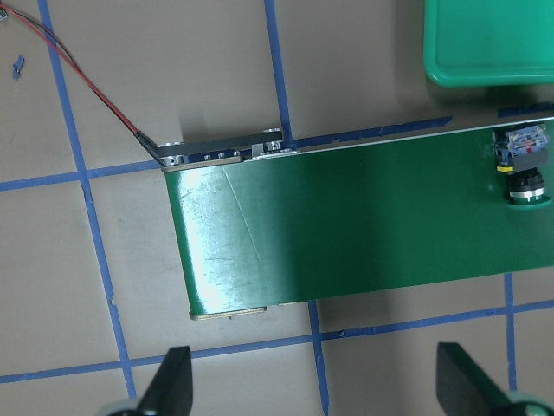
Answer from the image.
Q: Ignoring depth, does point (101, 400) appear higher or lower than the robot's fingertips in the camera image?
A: In the camera image, point (101, 400) appears lower than the robot's fingertips.
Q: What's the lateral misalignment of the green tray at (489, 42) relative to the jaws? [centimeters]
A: Lining my fingers up with the green tray at (489, 42) takes a sideways move of 21.4 cm to the right.
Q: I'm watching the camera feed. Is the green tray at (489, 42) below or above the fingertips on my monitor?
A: In the picture, the green tray at (489, 42) is above the fingertips.
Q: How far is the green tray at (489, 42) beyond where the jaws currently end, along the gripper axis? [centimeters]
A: Ignoring sideways offset, the green tray at (489, 42) is ahead of the fingertips along the gripper's axis by 30.3 cm.
